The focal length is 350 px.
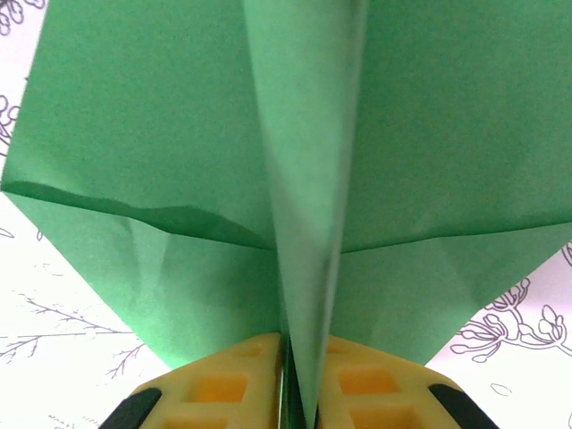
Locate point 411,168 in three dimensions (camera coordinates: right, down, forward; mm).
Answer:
(25, -9, 71)

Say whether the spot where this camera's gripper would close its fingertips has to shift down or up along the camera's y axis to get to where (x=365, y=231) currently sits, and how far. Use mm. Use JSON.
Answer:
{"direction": "up", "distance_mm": 32}

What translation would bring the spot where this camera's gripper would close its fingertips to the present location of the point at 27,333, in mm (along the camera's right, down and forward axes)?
(-73, -3, 1)

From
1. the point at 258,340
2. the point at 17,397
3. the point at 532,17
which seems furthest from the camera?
the point at 17,397

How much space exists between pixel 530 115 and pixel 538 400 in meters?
0.080

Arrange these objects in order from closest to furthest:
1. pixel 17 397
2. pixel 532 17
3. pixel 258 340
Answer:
1. pixel 532 17
2. pixel 258 340
3. pixel 17 397

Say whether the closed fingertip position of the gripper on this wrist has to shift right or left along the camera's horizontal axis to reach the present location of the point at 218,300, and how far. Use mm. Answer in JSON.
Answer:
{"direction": "left", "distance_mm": 17}

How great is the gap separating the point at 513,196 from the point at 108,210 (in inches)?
3.32

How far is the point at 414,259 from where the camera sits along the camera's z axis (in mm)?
77

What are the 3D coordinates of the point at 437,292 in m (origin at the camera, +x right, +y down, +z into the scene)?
(0.034, 0.018, 0.078)

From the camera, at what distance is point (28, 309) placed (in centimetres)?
9.2

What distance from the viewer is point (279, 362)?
7.6 centimetres

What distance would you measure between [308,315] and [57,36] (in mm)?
68

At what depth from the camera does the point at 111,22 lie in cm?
6.1

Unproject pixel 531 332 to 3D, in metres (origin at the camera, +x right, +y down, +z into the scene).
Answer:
(0.062, 0.030, 0.087)

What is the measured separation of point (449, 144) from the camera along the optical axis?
69mm

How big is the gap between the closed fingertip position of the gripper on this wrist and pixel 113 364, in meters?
0.051

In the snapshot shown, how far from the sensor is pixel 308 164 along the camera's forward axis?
6.6cm

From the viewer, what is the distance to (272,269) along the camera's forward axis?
77 mm

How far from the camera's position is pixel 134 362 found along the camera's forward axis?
0.097m

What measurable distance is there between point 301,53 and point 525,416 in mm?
113

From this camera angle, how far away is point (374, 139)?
2.73 inches

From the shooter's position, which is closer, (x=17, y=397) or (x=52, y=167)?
(x=52, y=167)

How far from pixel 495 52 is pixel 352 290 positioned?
0.055 meters

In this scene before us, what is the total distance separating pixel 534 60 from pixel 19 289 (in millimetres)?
127

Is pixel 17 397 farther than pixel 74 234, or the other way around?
pixel 17 397

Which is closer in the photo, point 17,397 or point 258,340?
point 258,340
